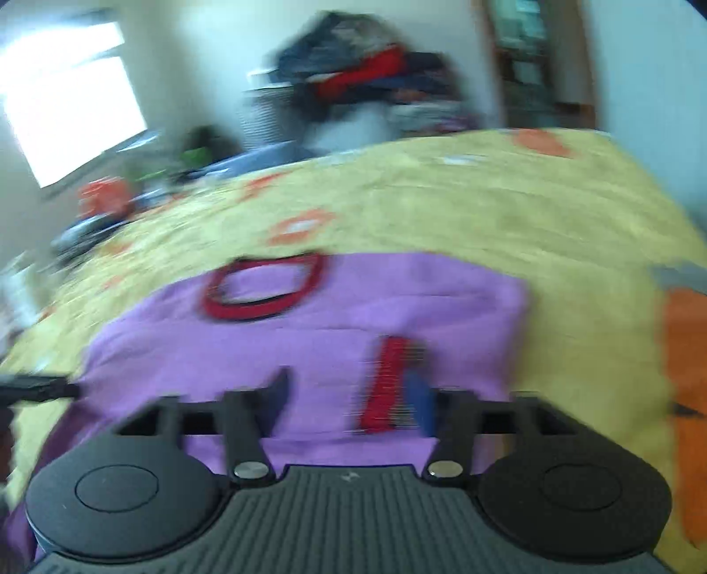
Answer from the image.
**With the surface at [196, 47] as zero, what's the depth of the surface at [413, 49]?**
Roughly -0.38 m.

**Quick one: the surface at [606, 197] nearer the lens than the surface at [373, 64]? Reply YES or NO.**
YES.

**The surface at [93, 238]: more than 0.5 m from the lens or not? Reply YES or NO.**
YES.

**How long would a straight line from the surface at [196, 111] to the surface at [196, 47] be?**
Roughly 0.69 m.

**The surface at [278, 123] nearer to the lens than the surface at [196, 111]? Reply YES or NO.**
YES.

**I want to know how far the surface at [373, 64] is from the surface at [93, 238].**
Roughly 1.71 m.

